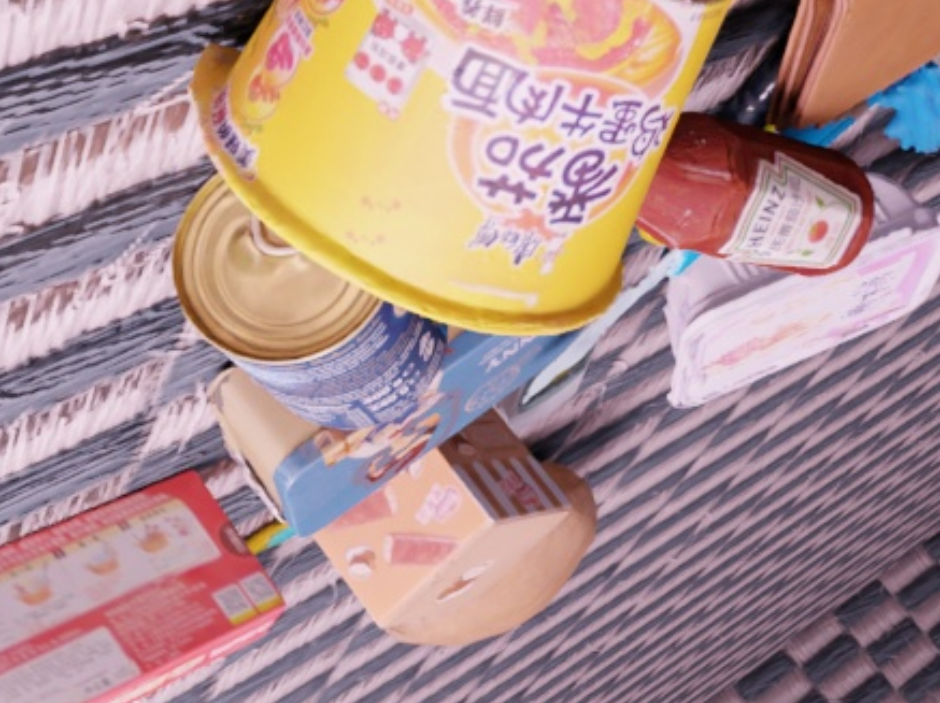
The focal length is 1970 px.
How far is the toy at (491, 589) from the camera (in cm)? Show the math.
Edges: (414, 644), (584, 481)
Physical span parallel to the image plane ≈ 14.5 cm
Apparent span = √((584 - 414)² + (644 - 481)²) = 236 px
Distance from the camera = focal length · physical span / apparent span = 1970 · 14.5 / 236 = 121.0 cm
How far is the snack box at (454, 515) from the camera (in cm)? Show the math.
Edges: (376, 626), (577, 476)
Physical span parallel to the image plane ≈ 11.9 cm
Apparent span = √((577 - 376)² + (626 - 476)²) = 251 px
Distance from the camera = focal length · physical span / apparent span = 1970 · 11.9 / 251 = 93.4 cm
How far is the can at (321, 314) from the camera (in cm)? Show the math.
Edges: (173, 239), (419, 405)
Physical span parallel to the image plane ≈ 10.5 cm
Apparent span = √((419 - 173)² + (405 - 239)²) = 297 px
Distance from the camera = focal length · physical span / apparent span = 1970 · 10.5 / 297 = 69.6 cm
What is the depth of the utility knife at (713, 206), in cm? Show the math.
Edges: (524, 389), (867, 239)
Physical span parallel to the image plane ≈ 16.9 cm
Apparent span = √((867 - 524)² + (389 - 239)²) = 374 px
Distance from the camera = focal length · physical span / apparent span = 1970 · 16.9 / 374 = 89.0 cm
